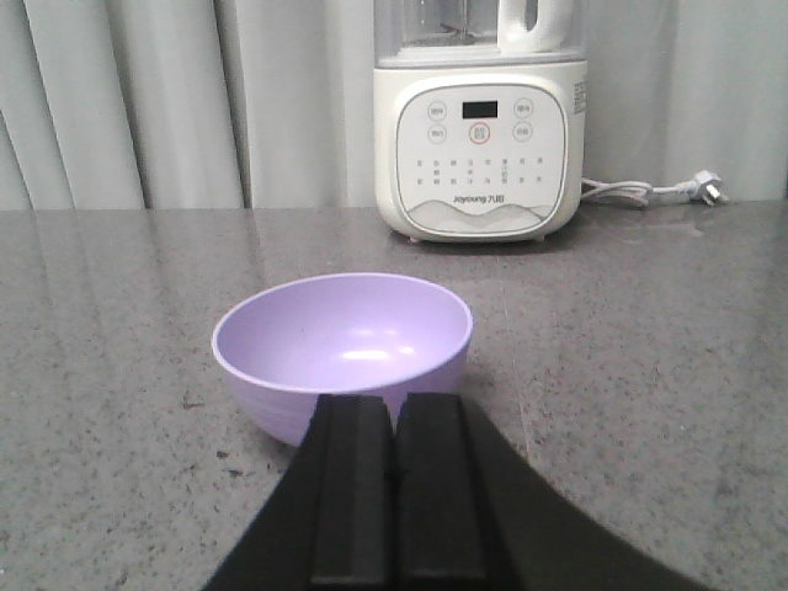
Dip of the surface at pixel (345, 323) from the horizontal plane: 53 degrees
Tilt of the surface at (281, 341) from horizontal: 57 degrees
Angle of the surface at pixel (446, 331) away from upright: 25 degrees
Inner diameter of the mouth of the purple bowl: 0.127 metres
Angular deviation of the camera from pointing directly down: 67 degrees
